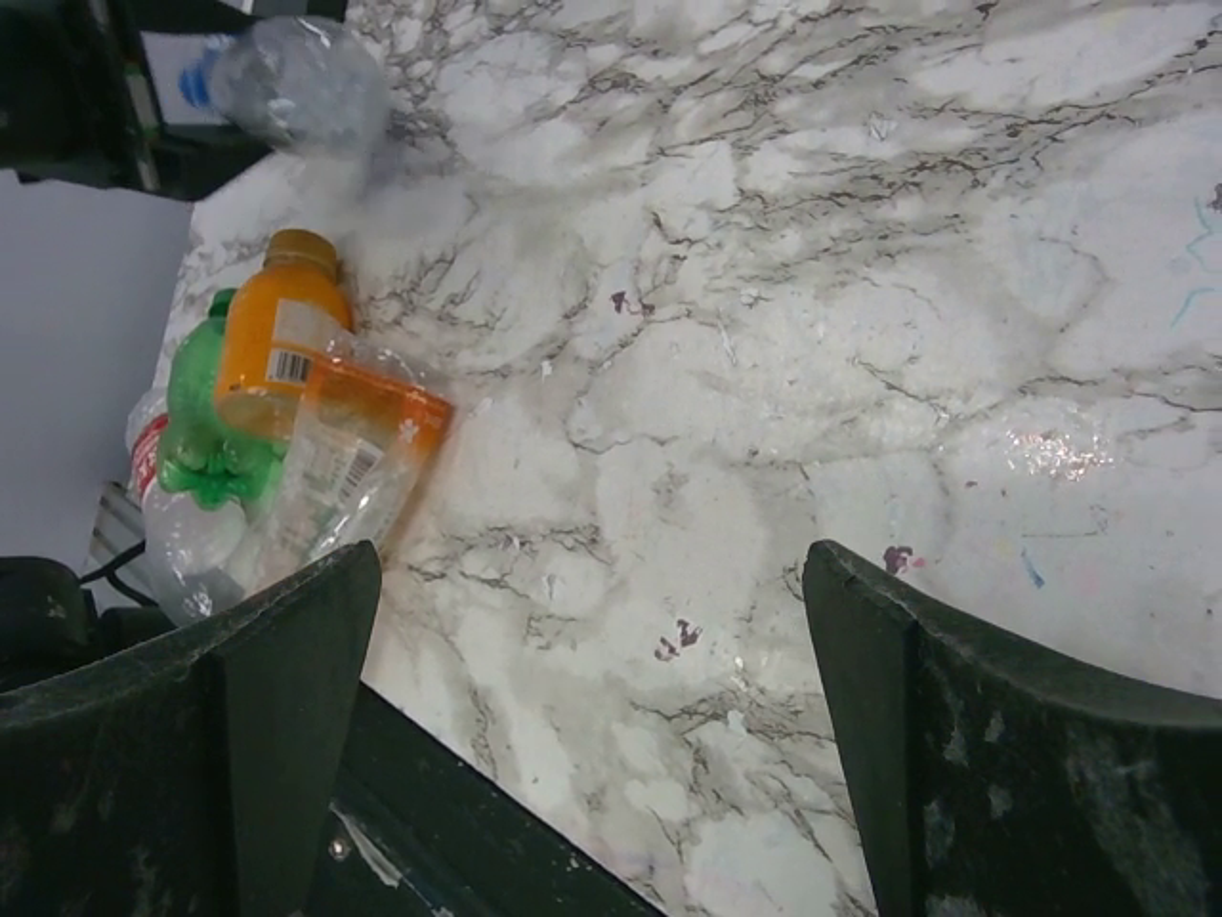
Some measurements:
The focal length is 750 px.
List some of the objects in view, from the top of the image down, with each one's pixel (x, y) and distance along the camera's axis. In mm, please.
orange plastic bottle: [283, 318], 395 mm
clear plastic packet: [369, 423], 363 mm
green plastic bottle: [201, 455], 418 mm

